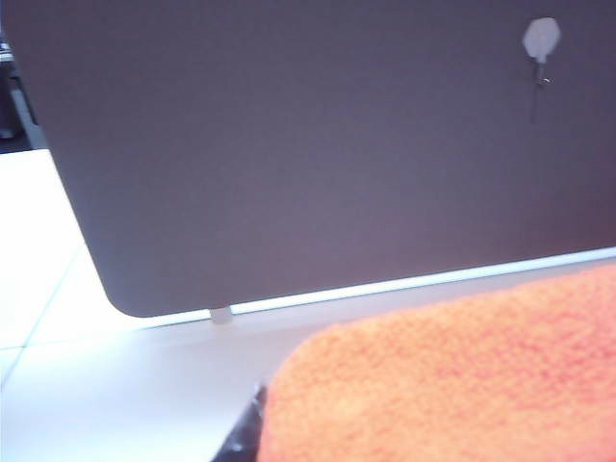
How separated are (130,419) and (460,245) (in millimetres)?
352

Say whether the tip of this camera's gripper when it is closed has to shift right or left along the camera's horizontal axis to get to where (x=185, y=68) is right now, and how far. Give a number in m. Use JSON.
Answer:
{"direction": "left", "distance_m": 0.090}

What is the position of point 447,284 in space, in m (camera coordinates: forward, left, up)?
(0.494, -0.148, -0.059)

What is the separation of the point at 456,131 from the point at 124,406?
380mm

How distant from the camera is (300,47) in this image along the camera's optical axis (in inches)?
13.38

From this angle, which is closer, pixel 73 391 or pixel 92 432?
pixel 92 432

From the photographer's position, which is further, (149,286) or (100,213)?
(149,286)

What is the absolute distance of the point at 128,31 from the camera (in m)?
0.316

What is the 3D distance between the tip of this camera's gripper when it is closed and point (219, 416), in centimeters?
30.1

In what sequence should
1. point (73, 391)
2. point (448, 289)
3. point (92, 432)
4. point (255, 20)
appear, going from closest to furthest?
point (255, 20), point (92, 432), point (73, 391), point (448, 289)

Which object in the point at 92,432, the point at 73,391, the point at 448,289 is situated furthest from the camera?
the point at 448,289

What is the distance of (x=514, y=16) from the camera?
13.95 inches

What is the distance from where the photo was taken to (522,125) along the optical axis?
15.87 inches

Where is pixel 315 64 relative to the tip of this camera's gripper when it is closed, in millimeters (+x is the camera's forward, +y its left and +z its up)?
(253, -9, 171)

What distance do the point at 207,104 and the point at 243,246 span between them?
0.137 metres

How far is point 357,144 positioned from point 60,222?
55.0 cm

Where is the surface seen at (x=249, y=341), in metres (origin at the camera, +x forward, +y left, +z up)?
(0.438, 0.067, -0.109)

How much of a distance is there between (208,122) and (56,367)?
284mm

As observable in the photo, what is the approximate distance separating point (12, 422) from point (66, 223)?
0.394m

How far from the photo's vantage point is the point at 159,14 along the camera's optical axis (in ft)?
1.030

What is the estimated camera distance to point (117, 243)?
398 mm

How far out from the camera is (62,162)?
1.163ft

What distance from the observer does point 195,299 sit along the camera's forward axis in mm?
443

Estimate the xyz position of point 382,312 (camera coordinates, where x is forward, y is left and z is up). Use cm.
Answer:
(46.2, -7.0, -8.5)

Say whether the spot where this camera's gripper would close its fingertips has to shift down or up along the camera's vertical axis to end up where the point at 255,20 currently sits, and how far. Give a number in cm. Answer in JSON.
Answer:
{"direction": "up", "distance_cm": 19.5}

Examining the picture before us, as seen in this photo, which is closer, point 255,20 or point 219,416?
point 255,20

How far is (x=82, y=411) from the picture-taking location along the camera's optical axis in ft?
1.241
